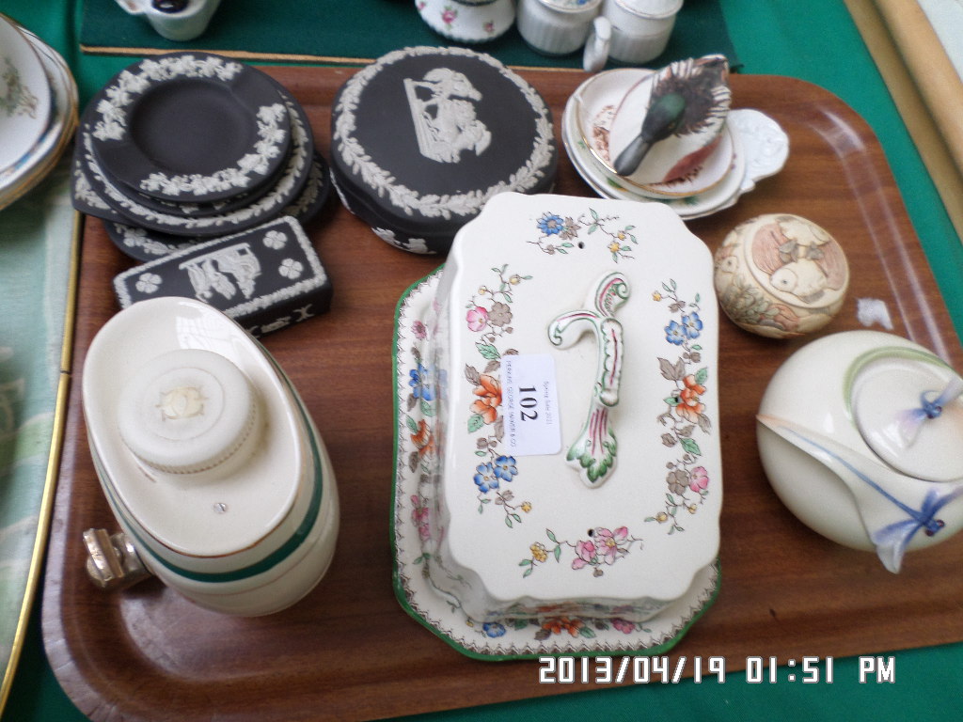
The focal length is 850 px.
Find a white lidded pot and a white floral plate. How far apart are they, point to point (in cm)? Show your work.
White lidded pot: at (210, 456), depth ~ 29.8 cm
White floral plate: at (446, 604), depth ~ 39.9 cm
Difference across the image ~ 11.3 cm
Depth difference = 39.9 - 29.8 = 10.1 cm
Total distance = sqrt(difference across the image**2 + depth difference**2) = sqrt(11.3**2 + 10.1**2) = 15.2 cm
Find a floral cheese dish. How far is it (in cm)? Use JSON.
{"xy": [560, 432], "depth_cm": 36.1}
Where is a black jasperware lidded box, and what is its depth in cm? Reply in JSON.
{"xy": [437, 143], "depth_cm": 44.7}
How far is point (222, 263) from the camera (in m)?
0.424
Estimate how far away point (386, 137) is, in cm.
44.8
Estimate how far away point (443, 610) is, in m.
0.399
